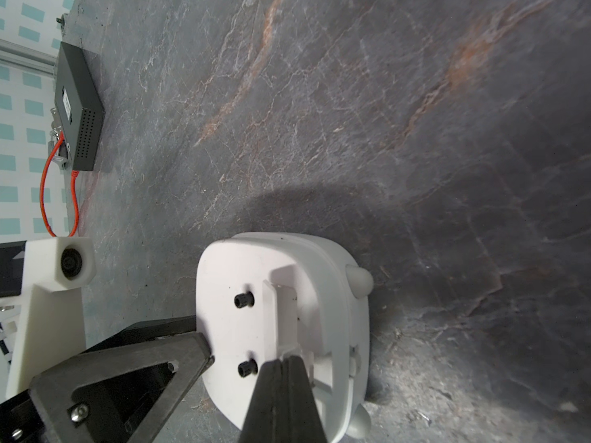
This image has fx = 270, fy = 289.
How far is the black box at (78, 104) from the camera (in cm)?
39.4
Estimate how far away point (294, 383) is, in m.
0.081
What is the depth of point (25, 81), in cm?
58.4
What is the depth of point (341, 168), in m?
0.134
